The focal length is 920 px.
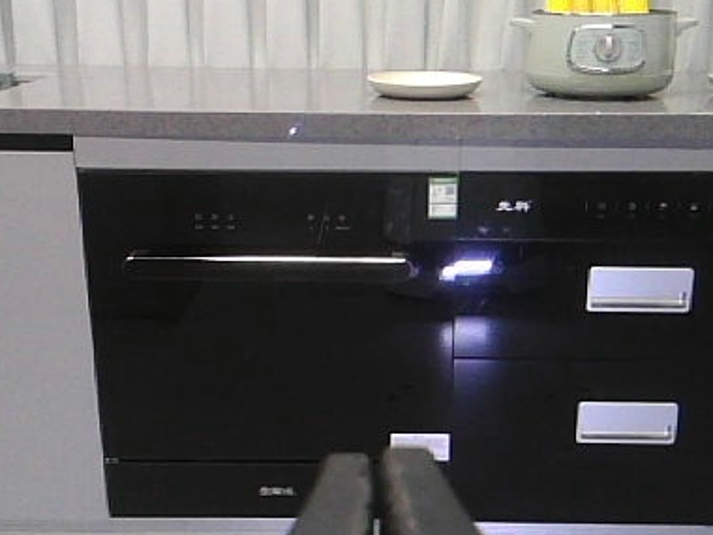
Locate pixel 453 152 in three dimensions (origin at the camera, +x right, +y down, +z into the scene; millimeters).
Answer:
(146, -173, 1405)

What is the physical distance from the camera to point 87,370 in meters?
1.532

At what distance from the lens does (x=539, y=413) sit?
1.540m

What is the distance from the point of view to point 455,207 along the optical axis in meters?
1.432

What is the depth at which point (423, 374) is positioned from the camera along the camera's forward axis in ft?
4.991

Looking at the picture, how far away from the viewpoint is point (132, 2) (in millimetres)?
1992

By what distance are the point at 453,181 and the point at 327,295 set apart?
0.887 ft

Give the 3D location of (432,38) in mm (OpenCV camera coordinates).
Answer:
(161, -484, 1970)

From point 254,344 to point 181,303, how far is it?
0.135m

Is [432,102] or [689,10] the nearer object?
[432,102]

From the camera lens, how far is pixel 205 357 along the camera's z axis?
4.982ft

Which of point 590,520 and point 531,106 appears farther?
point 590,520

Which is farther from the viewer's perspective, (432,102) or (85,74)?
(85,74)

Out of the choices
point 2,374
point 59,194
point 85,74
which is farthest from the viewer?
point 85,74

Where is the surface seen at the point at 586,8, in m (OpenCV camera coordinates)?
(0.397, -0.447, 1.607)

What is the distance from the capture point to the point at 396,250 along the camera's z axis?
4.778 feet

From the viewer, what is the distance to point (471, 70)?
78.38 inches

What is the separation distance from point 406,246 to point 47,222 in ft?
1.826

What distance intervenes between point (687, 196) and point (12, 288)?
3.490 feet

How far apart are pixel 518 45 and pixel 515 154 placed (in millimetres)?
626

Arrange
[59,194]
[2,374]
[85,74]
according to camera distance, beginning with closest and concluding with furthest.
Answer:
[59,194]
[2,374]
[85,74]

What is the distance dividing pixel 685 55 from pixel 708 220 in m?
0.660

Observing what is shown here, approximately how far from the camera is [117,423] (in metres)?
1.560
